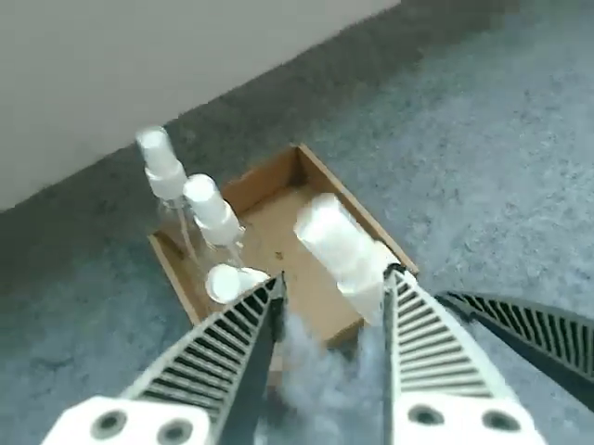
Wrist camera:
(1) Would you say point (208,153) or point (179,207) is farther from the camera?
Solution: point (208,153)
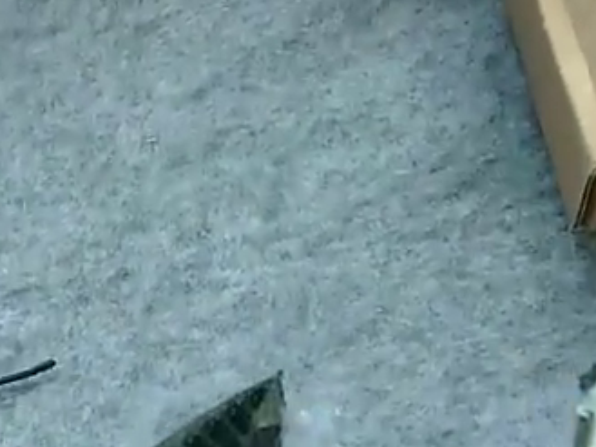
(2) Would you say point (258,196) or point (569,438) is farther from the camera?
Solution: point (258,196)
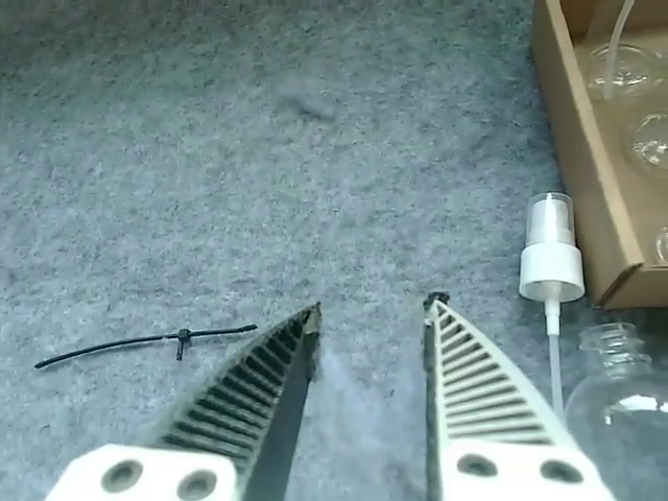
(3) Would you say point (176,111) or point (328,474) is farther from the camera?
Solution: point (176,111)
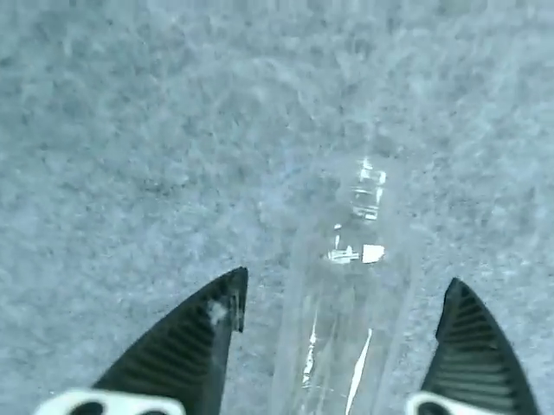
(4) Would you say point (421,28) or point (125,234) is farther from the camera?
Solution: point (125,234)
